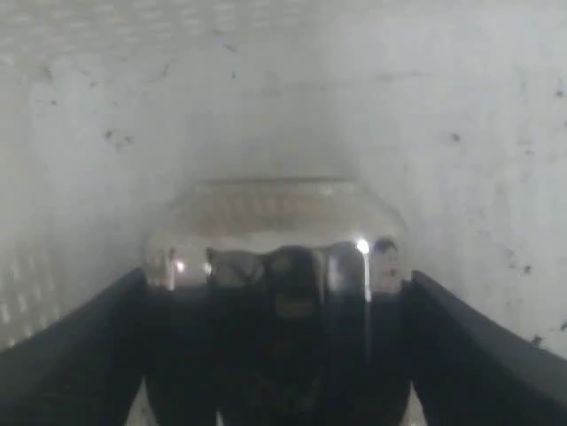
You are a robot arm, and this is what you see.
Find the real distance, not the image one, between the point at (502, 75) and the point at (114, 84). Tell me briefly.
I'd say 0.128 metres.
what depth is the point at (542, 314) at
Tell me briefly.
The camera is 0.151 metres from the point at (542, 314).
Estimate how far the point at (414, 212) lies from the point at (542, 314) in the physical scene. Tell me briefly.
It's about 0.057 metres.
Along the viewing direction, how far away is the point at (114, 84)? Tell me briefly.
It's about 0.139 metres away.
